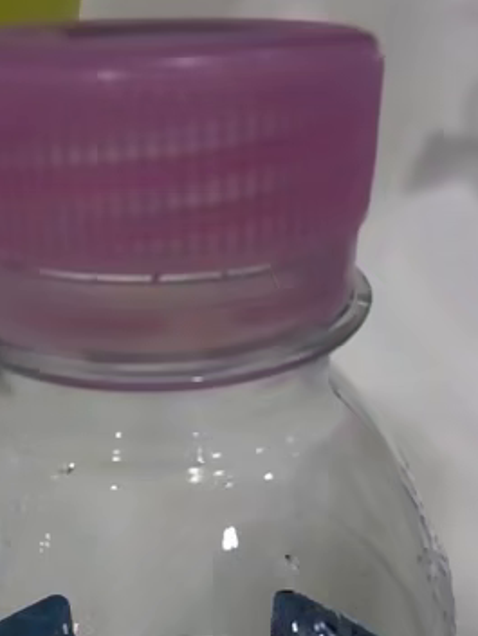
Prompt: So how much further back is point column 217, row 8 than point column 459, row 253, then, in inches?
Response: 3.5 inches

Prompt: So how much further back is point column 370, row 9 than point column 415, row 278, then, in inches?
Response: 6.0 inches

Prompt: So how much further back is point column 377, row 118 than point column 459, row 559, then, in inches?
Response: 6.5 inches

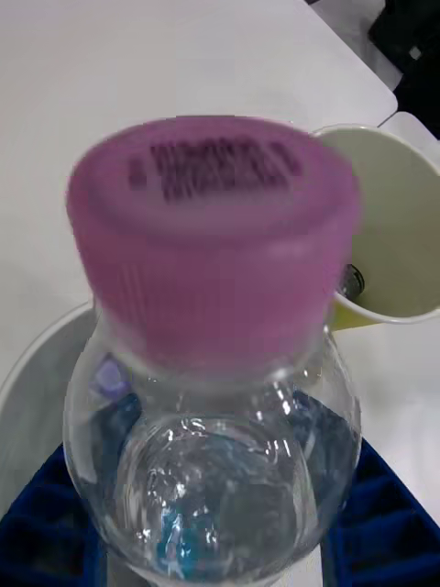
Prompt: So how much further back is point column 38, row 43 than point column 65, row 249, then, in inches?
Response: 3.1 inches

